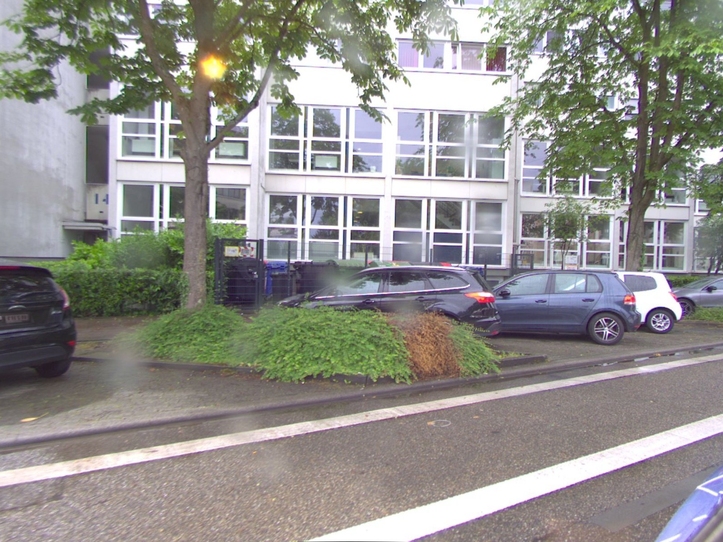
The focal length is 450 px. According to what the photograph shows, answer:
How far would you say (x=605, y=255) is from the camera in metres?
25.2

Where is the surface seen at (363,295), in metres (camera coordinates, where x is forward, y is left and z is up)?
(8.17, -0.02, -0.43)

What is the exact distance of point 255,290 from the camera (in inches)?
470

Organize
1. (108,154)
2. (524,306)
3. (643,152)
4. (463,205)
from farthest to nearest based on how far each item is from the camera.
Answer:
(463,205) → (108,154) → (643,152) → (524,306)

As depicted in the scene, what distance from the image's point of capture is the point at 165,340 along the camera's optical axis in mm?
6810

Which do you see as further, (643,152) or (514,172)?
(514,172)

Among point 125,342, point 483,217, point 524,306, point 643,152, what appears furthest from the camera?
point 483,217

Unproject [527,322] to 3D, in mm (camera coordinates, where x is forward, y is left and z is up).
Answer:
(9418, -3437, -1033)

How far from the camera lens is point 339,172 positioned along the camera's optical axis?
19410mm

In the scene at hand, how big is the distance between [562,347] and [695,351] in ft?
8.01

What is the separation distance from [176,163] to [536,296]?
1411 cm

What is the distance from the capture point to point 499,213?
69.0 ft

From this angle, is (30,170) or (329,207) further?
(329,207)

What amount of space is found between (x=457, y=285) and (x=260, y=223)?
40.0ft

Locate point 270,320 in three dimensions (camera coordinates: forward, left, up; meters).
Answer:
(6.63, 1.34, -0.70)

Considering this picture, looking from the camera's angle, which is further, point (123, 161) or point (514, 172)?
point (514, 172)

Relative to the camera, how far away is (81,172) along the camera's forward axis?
19868 millimetres

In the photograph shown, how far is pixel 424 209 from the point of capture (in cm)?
1972

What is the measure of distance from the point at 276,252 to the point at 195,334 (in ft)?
41.7

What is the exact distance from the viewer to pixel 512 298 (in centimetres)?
956

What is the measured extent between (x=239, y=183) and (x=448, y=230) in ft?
29.7

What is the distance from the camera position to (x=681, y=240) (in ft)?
88.1

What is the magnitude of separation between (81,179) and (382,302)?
1566 centimetres
